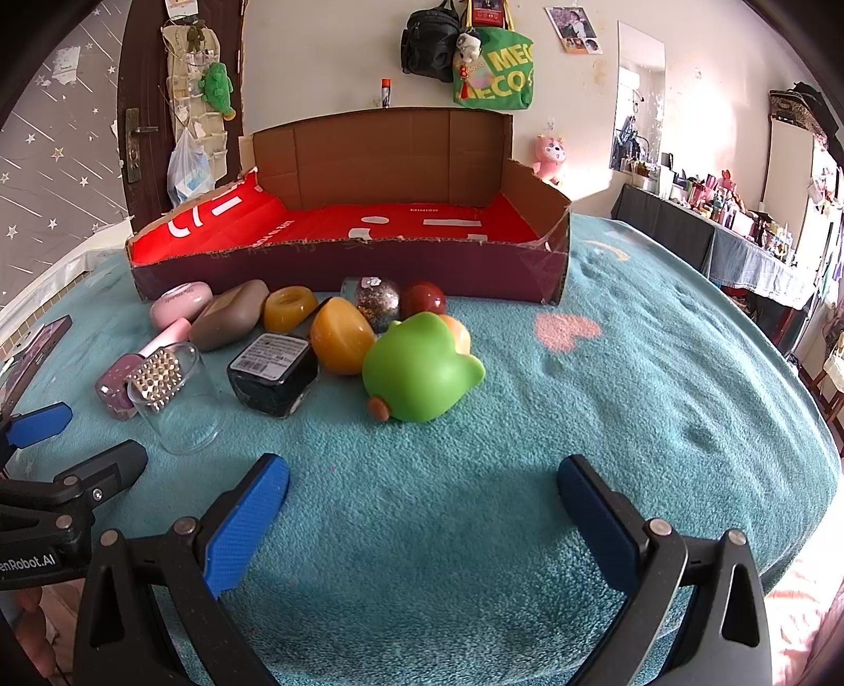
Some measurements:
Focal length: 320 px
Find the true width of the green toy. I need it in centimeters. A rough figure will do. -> 5
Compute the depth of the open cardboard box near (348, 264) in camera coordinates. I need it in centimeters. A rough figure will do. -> 19
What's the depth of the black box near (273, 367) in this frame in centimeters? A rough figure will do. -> 13
